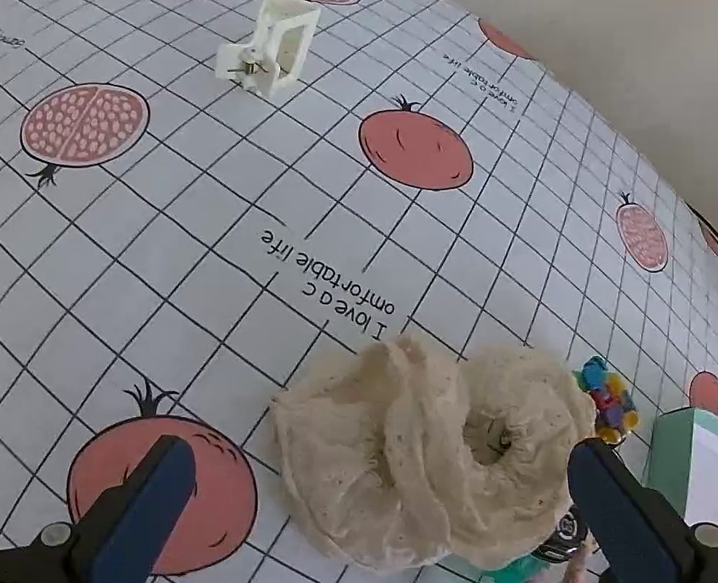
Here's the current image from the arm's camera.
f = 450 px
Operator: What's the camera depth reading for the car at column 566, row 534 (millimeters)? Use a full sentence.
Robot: The camera sees the car at column 566, row 534 at a depth of 134 mm.
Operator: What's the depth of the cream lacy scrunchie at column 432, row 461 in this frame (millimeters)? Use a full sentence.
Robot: The range from the camera to the cream lacy scrunchie at column 432, row 461 is 129 mm.
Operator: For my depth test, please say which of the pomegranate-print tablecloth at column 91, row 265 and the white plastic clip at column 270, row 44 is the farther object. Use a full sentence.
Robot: Between the pomegranate-print tablecloth at column 91, row 265 and the white plastic clip at column 270, row 44, the one lying at greater depth is the white plastic clip.
